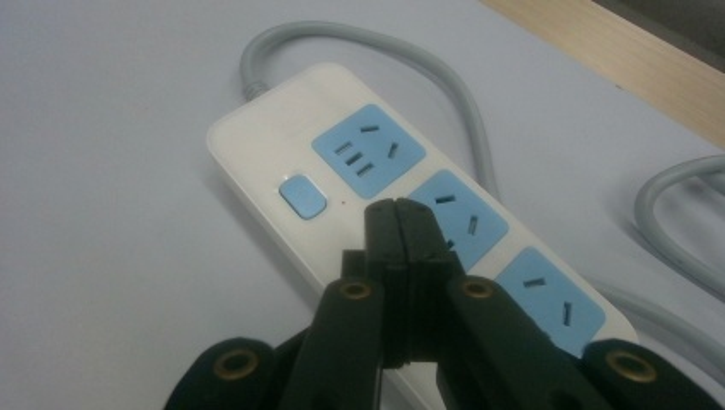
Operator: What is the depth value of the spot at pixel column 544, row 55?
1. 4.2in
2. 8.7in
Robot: 2
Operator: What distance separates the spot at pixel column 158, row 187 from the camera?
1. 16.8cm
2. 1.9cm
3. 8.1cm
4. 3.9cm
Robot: 1
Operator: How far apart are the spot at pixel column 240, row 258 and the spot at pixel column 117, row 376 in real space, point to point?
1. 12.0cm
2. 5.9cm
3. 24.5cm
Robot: 2
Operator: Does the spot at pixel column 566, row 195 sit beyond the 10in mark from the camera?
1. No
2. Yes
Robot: 1
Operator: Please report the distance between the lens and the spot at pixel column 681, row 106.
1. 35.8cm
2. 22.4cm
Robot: 2
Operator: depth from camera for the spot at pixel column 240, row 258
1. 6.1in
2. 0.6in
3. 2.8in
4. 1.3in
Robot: 1
